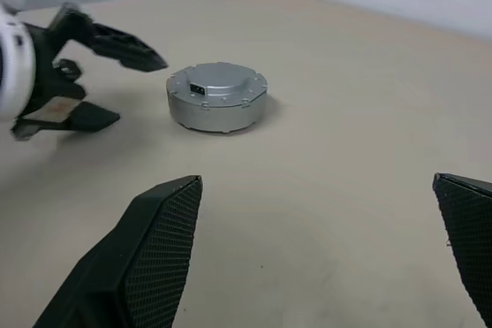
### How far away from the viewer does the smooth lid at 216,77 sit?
The camera sees the smooth lid at 216,77 at a depth of 31.8 centimetres.

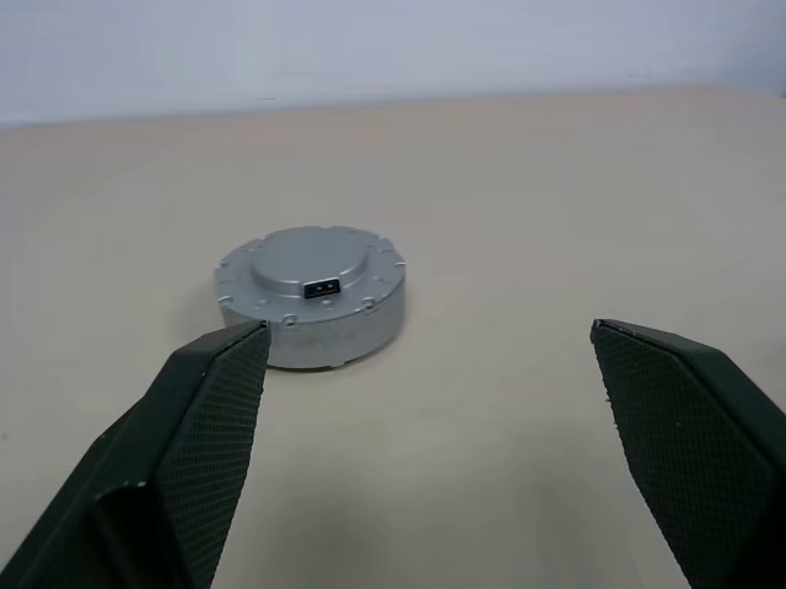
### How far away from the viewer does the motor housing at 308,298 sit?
The camera sees the motor housing at 308,298 at a depth of 20.7 centimetres.

